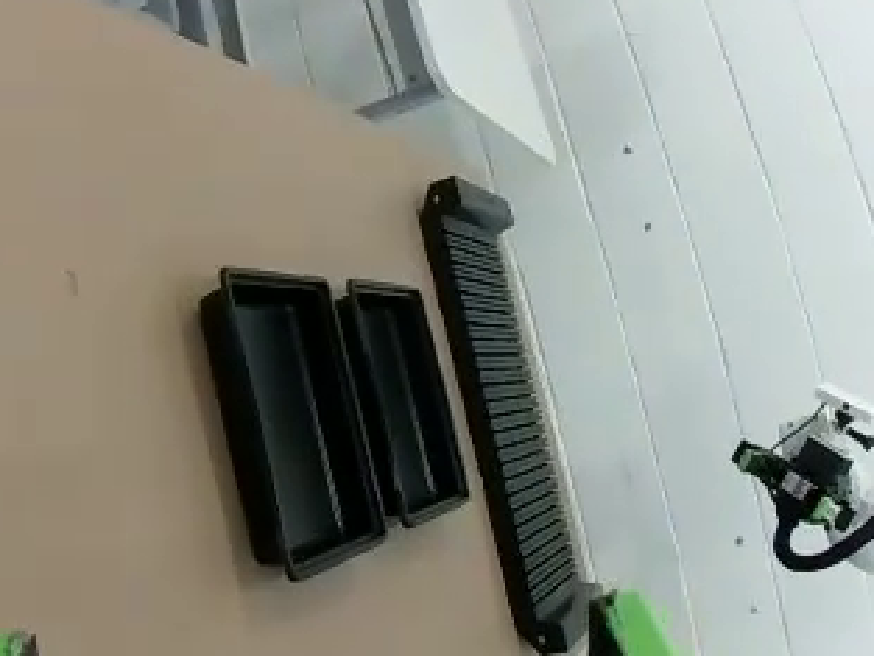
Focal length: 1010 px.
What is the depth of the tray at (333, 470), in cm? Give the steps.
Real size ≈ 18.8 cm
Edges: (257, 271), (325, 567)
Size in pixels = sqrt((325 - 257)^2 + (567 - 271)^2) = 304 px
Distance = focal length * real size / size in pixels = 1010 * 18.8 / 304 = 62.5 cm
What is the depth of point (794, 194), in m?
1.90
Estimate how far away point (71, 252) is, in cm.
51.3
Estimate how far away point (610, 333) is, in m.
2.07
